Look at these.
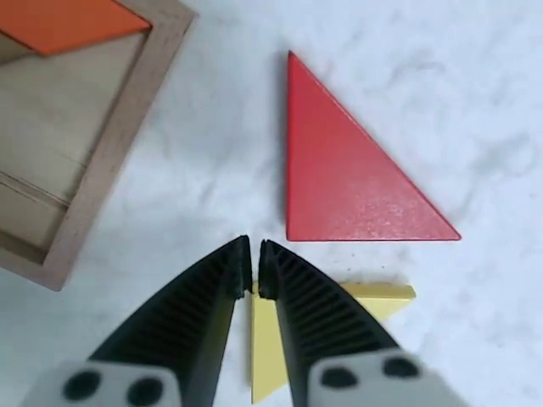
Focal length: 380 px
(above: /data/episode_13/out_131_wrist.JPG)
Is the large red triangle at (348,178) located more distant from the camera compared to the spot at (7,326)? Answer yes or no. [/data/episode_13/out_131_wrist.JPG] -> no
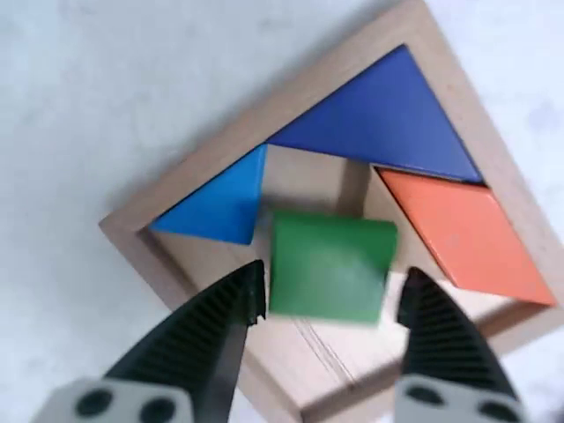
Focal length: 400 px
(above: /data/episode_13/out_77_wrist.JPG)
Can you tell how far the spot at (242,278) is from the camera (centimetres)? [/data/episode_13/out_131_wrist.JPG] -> 11.7
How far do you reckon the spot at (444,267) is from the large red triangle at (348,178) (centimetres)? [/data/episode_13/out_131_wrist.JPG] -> 6.2
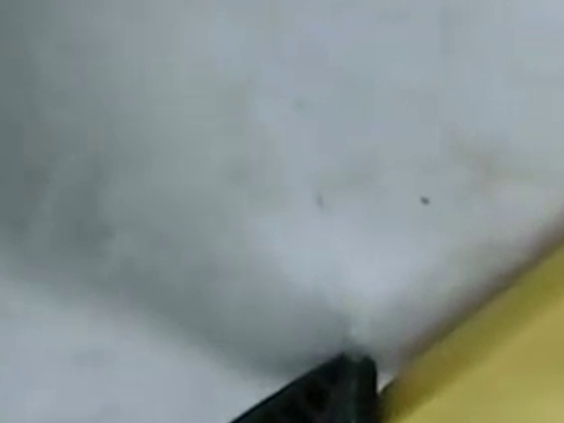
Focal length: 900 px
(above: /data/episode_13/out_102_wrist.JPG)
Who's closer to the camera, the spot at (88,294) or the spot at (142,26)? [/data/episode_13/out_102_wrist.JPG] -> spot at (142,26)
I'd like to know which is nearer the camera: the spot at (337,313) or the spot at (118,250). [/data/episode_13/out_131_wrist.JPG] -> spot at (337,313)
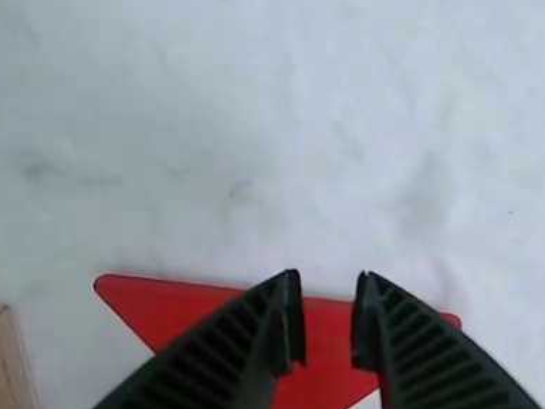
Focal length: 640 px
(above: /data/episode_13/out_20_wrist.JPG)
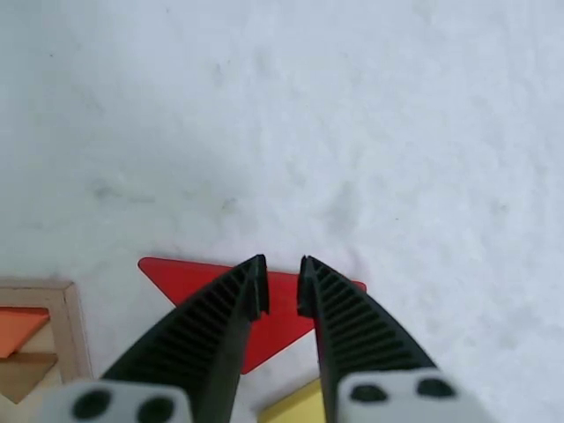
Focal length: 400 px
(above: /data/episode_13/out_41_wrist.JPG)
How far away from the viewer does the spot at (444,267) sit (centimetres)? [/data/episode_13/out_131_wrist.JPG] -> 16.1
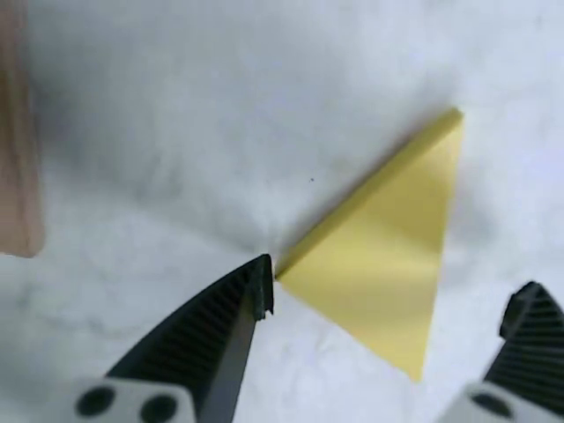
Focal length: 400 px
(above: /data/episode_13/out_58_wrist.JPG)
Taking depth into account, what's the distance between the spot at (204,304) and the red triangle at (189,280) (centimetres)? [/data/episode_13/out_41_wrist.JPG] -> 6.4
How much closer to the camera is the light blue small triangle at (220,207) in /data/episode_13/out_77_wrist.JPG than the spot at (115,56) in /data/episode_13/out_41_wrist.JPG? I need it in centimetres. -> 2.3
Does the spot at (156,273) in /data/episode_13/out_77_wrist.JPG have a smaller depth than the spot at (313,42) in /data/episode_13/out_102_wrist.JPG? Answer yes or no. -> no
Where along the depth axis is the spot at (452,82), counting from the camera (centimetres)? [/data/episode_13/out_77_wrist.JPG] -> 11.4
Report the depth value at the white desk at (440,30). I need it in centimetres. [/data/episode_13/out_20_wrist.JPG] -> 14.4
